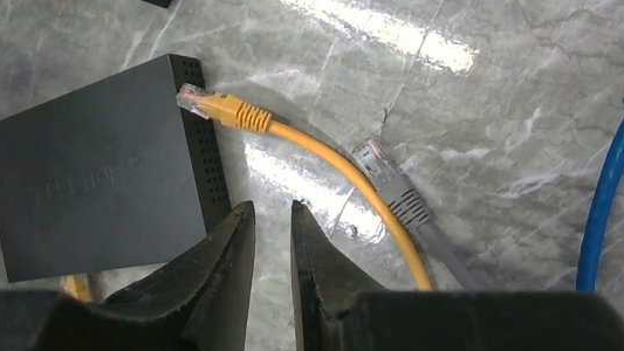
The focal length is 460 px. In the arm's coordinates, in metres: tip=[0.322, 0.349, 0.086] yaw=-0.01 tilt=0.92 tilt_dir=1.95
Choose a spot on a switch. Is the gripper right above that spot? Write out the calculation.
Switch: at (91, 185)
Where the gripper would land: (346, 190)
Error right in the image ≈ -0.133 m
Error up in the image ≈ -0.001 m
Image right, in the arm's axes = (cos(yaw), sin(yaw)) = (cos(-0.01), sin(-0.01)) = (1.000, -0.010)
Image up, in the arm's axes = (-sin(yaw), cos(yaw)) = (0.010, 1.000)
Move = error right × image right + error up × image up = -0.133 × (1.000, -0.010) + (-0.001) × (0.010, 1.000) = (-0.133, 0.000) m
Goal = tip + move = (0.322, 0.349) + (-0.133, 0.000) = (0.189, 0.349) m
Distance to move = √((-0.133)² + 0.000²) = 0.133 m
Lined up (within 0.02 m)? 0.133 ≥ 0.02, so no
